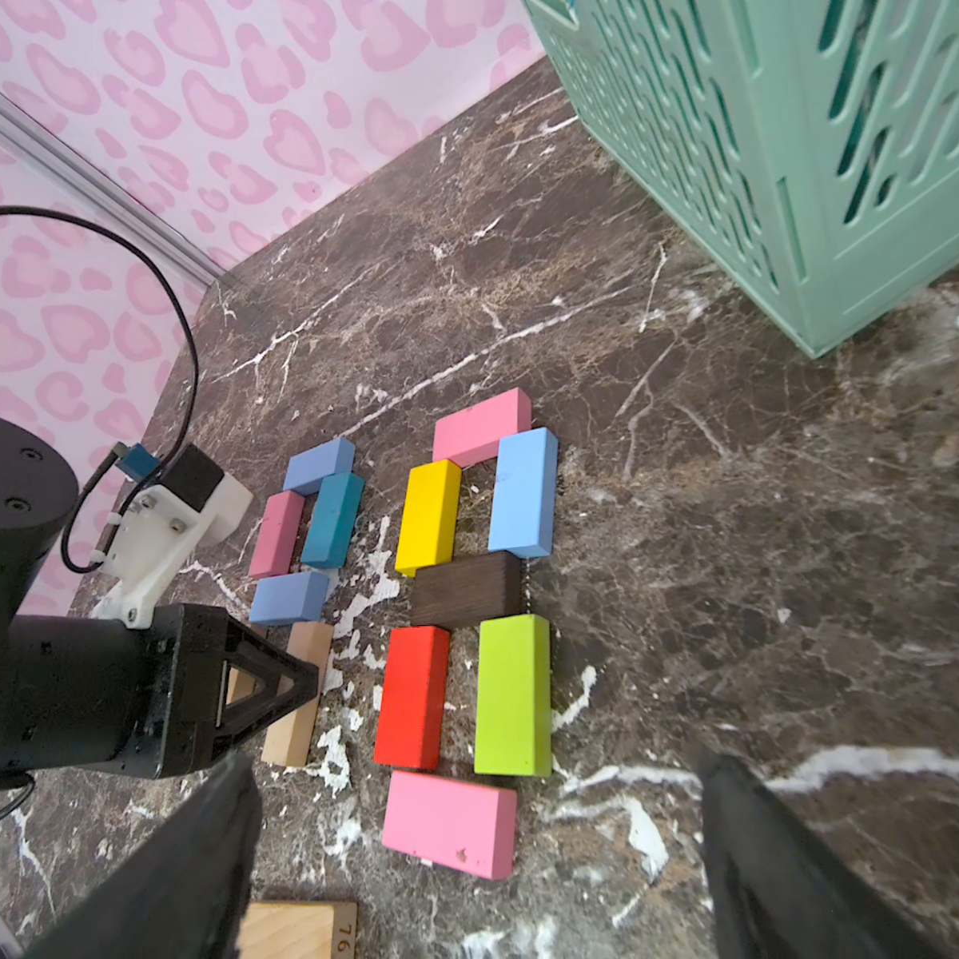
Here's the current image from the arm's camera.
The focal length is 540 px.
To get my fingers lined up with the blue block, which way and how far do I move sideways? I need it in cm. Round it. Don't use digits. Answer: Left by twelve centimetres
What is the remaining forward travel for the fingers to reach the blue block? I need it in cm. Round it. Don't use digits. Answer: Thirty centimetres
